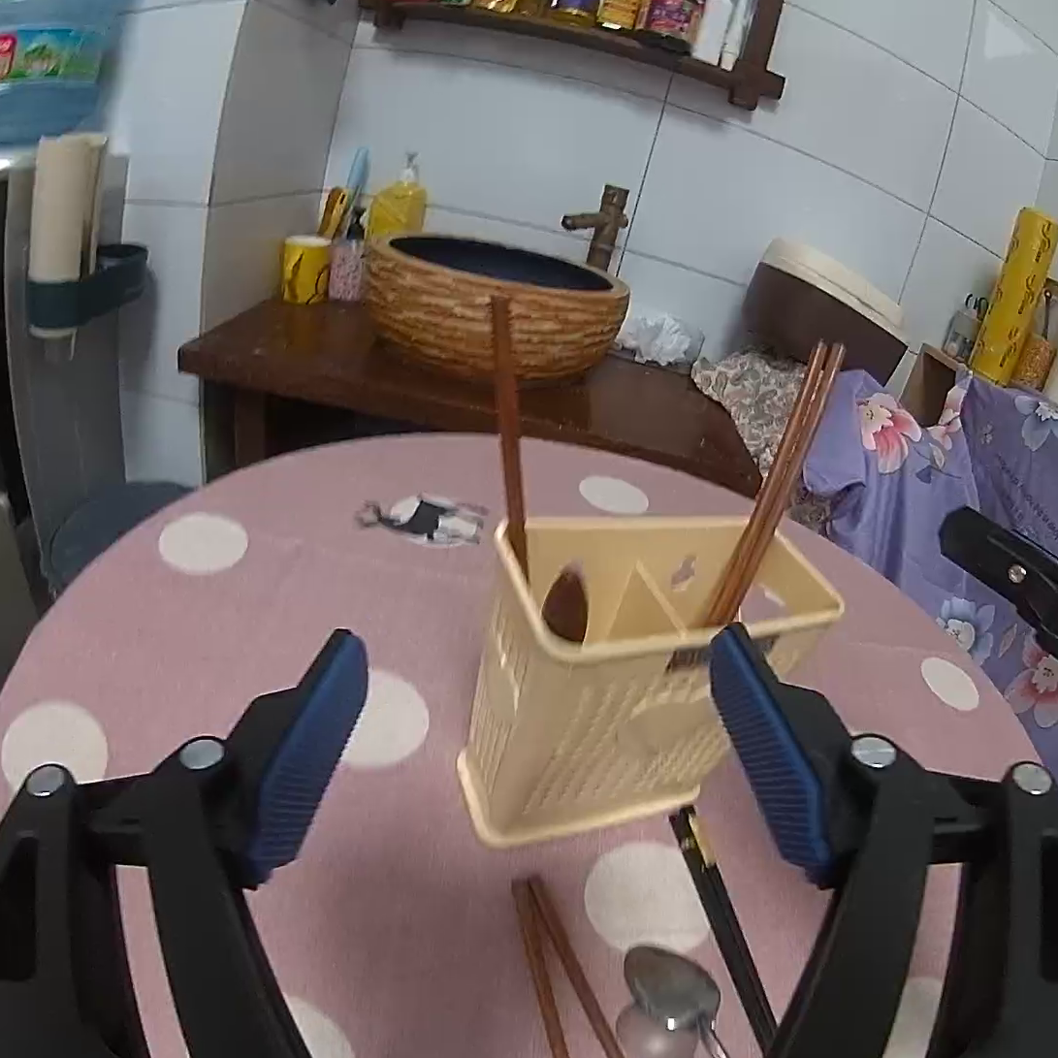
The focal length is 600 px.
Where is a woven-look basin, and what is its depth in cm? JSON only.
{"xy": [432, 285], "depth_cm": 67.1}
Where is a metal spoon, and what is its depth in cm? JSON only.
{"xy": [663, 973], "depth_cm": 19.6}
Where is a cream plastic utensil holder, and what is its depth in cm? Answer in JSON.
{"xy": [604, 732], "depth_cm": 21.5}
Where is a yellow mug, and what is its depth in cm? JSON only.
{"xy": [303, 268], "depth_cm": 89.1}
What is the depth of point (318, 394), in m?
0.69
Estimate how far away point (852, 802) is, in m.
0.07
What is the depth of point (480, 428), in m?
0.70
